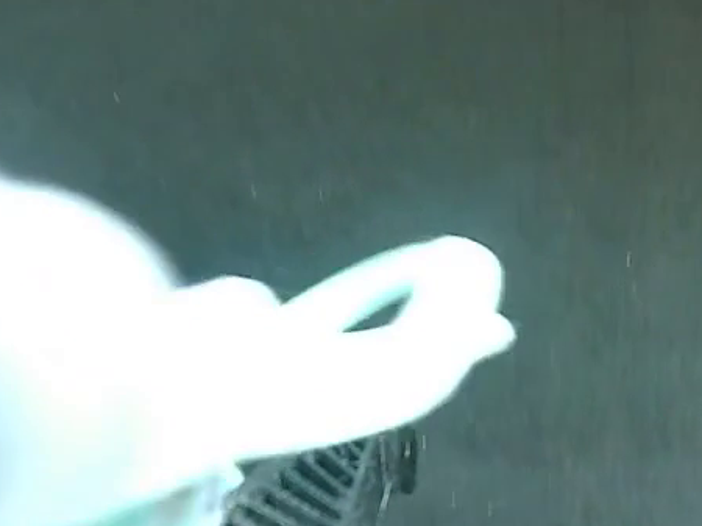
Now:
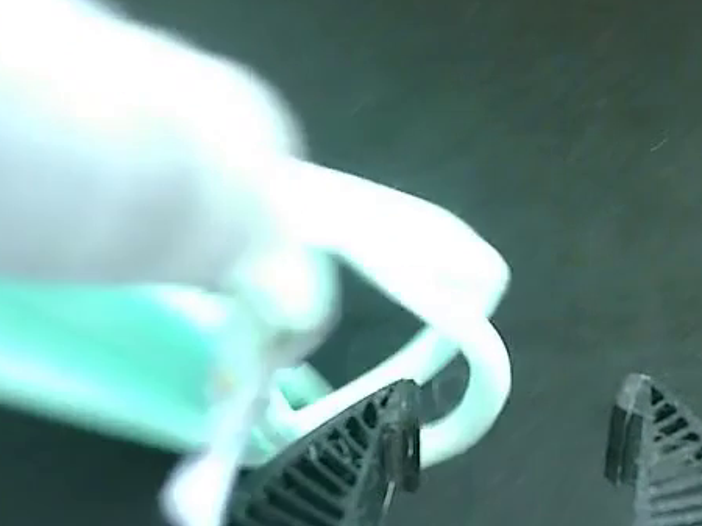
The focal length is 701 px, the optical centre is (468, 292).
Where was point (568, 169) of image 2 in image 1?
[536, 291]
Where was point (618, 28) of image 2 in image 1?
[594, 156]
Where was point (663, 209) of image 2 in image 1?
[630, 342]
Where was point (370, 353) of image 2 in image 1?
hidden
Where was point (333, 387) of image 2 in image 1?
hidden
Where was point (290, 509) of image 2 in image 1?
on the gripper
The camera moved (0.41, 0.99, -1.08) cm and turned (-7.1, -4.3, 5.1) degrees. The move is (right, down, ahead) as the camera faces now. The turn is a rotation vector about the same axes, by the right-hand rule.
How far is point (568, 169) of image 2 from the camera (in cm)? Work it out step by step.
In image 1: (536, 291)
Lens distortion: small
Corrected for the turn = (536, 291) rotated by (7.1, 4.3, -5.1) degrees = (586, 195)
Shift in y = 195 - 169 = 26 px
Pixels from centre = 195 - 292 = -97 px
Depth = (focal length * move down - pixels from centre * move ahead) / shift = (701 * 0.99 - (-97) * (-1.08)) / 26 = (693.99 - 104.76) / 26 = 589.23 / 26 = 22.7 cm
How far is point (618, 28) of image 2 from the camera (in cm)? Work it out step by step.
In image 1: (594, 156)
Lens distortion: small
Corrected for the turn = (594, 156) rotated by (7.1, 4.3, -5.1) degrees = (637, 46)
Shift in x = 637 - 618 = 19 px
Pixels from centre = 637 - 468 = 169 px
Depth = (focal length * move right - pixels from centre * move ahead) / shift = (701 * 0.41 - 169 * (-1.08)) / 19 = (287.41 - (-182.52)) / 19 = 469.93 / 19 = 24.7 cm
